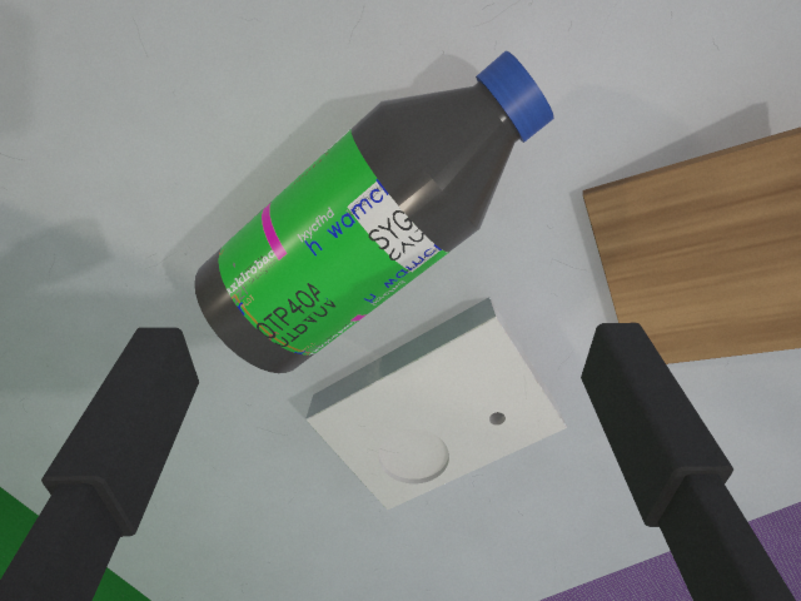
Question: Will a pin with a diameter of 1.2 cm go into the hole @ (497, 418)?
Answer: no

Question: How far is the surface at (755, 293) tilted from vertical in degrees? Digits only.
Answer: 71

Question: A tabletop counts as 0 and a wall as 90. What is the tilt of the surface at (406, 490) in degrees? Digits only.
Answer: 1

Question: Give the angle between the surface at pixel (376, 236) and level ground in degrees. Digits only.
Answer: 2

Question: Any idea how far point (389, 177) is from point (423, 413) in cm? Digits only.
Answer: 13.4

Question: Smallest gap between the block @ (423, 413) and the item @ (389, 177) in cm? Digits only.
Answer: 3.4

